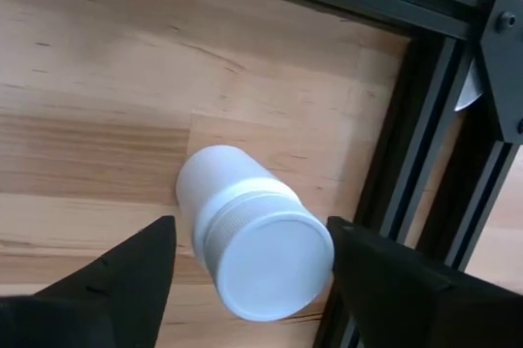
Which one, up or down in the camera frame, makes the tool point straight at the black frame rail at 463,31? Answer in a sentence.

In my own camera frame, to point at the black frame rail at 463,31 I have to go up.

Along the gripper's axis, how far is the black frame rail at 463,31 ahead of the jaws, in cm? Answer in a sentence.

For the fingertips to be even with the black frame rail at 463,31, the arm must advance 7.0 cm.

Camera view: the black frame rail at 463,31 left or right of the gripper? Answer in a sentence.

With respect to the fingers, the black frame rail at 463,31 is located on the right.

